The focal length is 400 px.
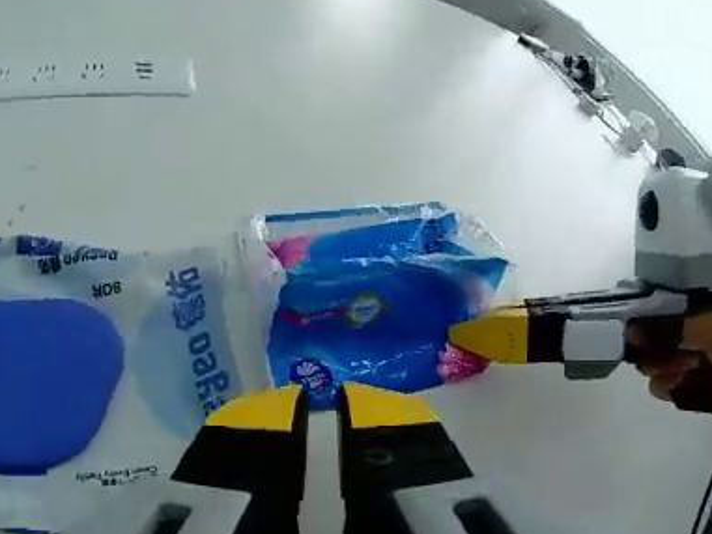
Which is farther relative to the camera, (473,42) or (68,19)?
(473,42)

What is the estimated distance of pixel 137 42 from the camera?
267 millimetres

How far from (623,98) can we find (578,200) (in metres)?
1.76

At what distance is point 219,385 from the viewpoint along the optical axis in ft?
0.47

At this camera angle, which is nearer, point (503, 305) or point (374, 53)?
point (503, 305)

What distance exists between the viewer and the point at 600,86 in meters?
1.09

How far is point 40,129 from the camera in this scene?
180mm

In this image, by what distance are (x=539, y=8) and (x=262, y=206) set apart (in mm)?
2417

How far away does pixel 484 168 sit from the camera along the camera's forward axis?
37.2 centimetres

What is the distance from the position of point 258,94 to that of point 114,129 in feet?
0.41

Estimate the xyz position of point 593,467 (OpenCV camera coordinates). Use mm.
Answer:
(168, 147, 215)

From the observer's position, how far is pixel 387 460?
0.261 ft

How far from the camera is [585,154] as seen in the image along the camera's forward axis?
58.3 cm

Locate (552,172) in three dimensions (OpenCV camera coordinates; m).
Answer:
(0.256, -0.113, 0.455)

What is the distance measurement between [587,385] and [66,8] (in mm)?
593

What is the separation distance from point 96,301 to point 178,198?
8.2cm

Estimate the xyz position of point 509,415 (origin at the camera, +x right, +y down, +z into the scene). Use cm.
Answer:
(9.3, 9.2, 21.5)

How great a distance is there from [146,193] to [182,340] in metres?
0.10

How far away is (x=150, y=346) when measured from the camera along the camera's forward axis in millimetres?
148

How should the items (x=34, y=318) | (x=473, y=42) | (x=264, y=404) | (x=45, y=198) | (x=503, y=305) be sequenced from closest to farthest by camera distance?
(x=264, y=404) → (x=34, y=318) → (x=45, y=198) → (x=503, y=305) → (x=473, y=42)

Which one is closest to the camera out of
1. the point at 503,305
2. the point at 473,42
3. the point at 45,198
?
the point at 45,198

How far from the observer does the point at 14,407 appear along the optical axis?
0.10 meters

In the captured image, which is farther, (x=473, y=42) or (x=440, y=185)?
(x=473, y=42)
